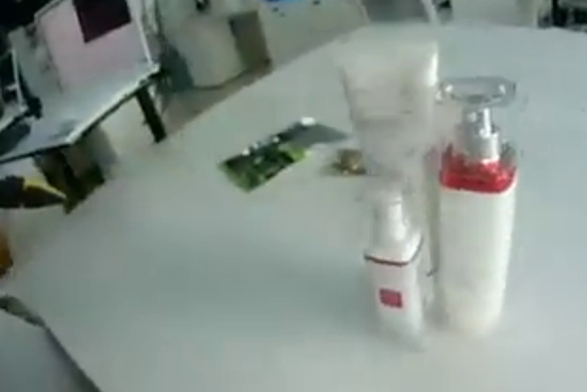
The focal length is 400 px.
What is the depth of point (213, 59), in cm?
335.2
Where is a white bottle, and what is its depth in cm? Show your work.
Pixel: (396, 247)
Endpoints: (366, 266), (421, 264)
Size in the image = sqrt((421 - 366)^2 + (266 - 264)^2) = 55 px
Physical size: about 3.1 cm
Distance = focal length * physical size / size in the image = 400 * 3.1 / 55 = 22.5 cm
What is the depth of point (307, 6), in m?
2.484
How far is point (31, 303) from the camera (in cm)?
41.4
